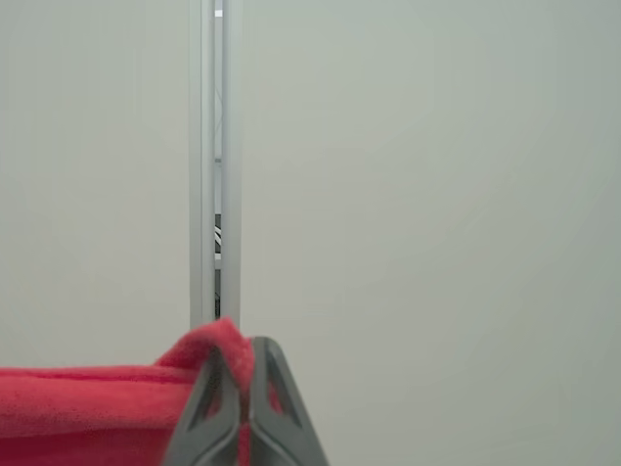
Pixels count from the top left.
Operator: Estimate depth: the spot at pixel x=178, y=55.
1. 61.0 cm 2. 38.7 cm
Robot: 1
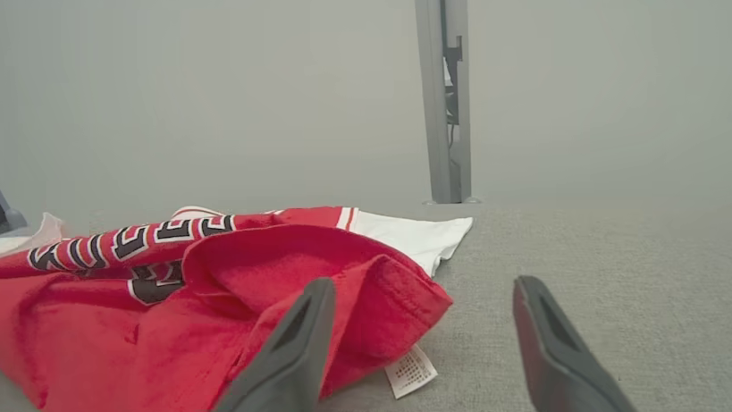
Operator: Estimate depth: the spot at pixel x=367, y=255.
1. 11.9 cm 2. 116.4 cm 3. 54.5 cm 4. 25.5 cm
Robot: 4
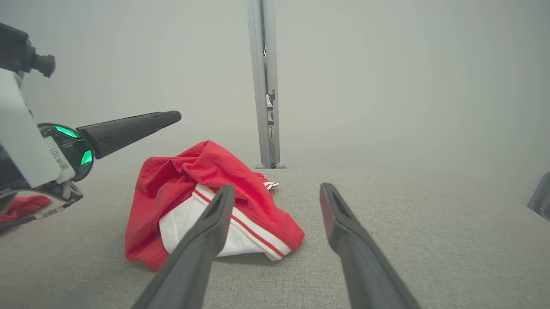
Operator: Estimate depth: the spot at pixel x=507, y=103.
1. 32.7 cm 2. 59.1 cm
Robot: 2
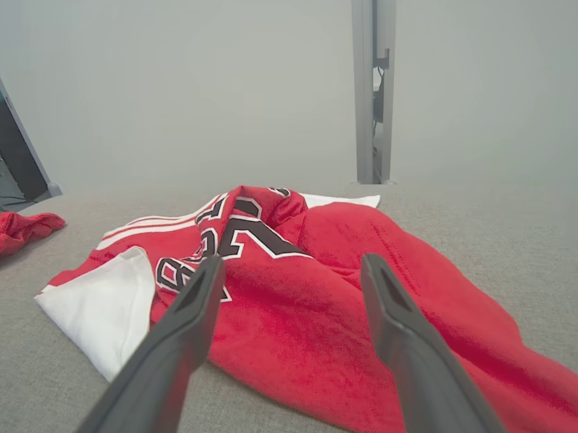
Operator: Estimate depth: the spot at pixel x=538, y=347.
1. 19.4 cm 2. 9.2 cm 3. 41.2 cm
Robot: 1
